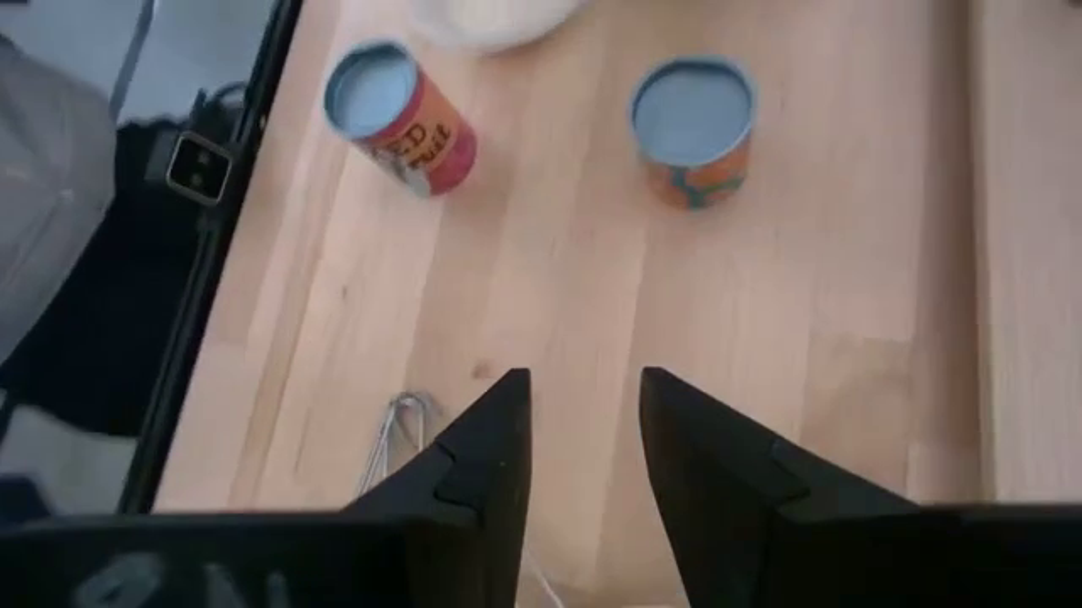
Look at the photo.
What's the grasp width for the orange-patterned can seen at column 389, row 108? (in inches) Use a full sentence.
The orange-patterned can seen at column 389, row 108 is approximately 2.2 in in width.
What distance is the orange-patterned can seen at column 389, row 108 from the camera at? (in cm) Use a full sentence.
The distance from the camera to the orange-patterned can seen at column 389, row 108 is 31.1 cm.
